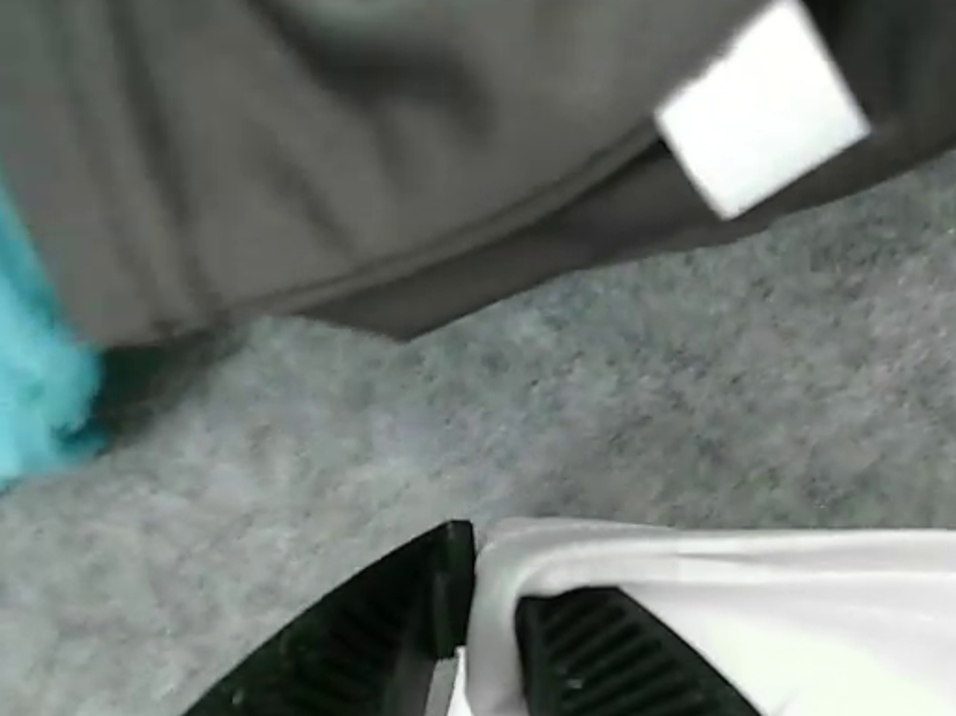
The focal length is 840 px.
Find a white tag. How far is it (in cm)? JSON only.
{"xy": [761, 103], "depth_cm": 7.5}
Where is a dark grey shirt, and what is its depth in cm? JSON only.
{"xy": [307, 121], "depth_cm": 8.6}
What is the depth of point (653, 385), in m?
0.144
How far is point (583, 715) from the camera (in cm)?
9.1
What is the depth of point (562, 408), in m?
0.145
